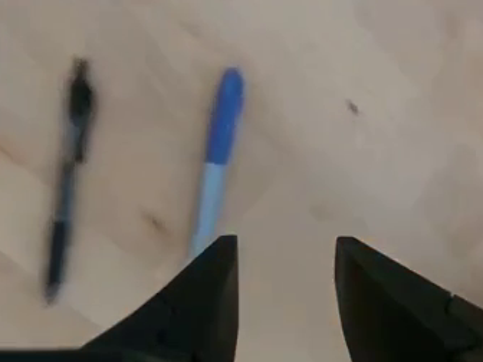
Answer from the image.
> how far ahead of the gripper tips is the blue cap at x=213, y=155 along its axis
Tell me briefly.
147 mm from the fingertips.
> Would you say the blue cap at x=213, y=155 is left or right of the gripper? Tell me briefly.
Hmm, left.
